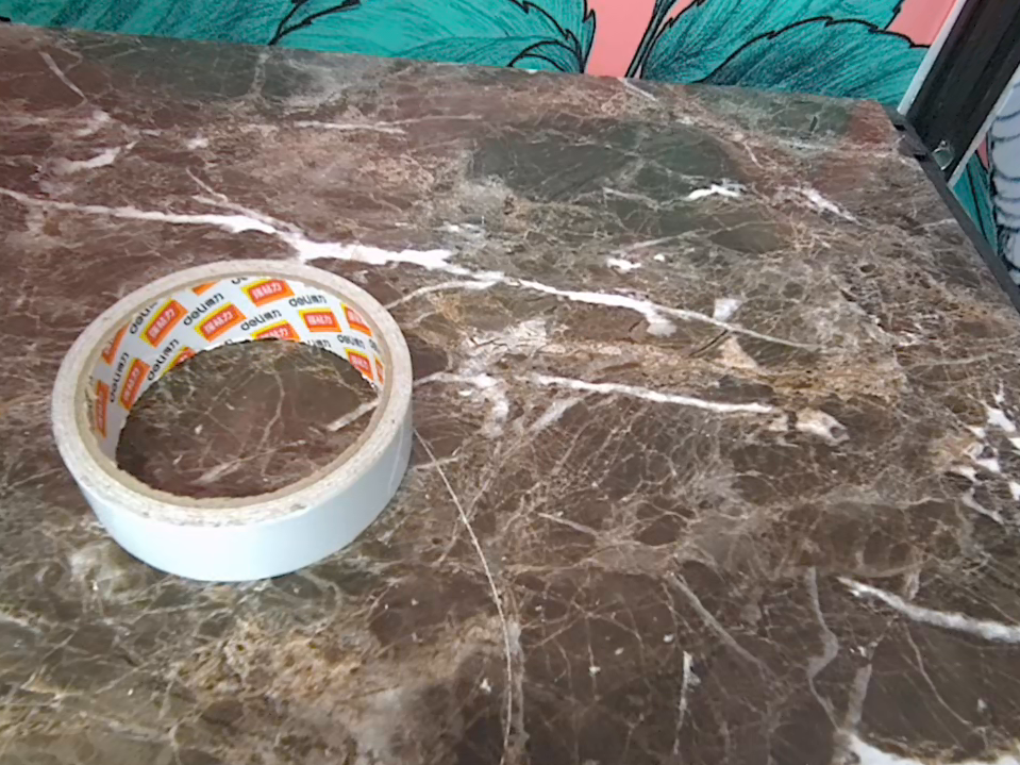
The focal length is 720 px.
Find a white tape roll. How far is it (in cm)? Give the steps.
Pixel: (247, 538)
Endpoints: (52, 420), (411, 420)
Size in the image = 411 - 52 = 359 px
Real size ~ 8.8 cm
Depth = focal length * real size / size in the image = 720 * 8.8 / 359 = 17.6 cm
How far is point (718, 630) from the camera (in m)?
0.190
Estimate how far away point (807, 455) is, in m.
0.230
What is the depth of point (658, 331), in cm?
25.8
